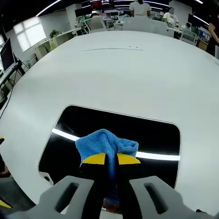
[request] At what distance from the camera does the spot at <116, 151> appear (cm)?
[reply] Maybe 10.5cm.
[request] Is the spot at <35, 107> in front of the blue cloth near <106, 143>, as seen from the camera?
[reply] No
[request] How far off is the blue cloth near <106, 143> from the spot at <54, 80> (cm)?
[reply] Straight line: 29.5cm.
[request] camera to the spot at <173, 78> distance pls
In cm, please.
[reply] It's 22.5cm away.
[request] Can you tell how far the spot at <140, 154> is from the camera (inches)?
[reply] That's 4.9in.
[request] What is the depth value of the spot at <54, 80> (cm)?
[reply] I'd estimate 28.7cm.
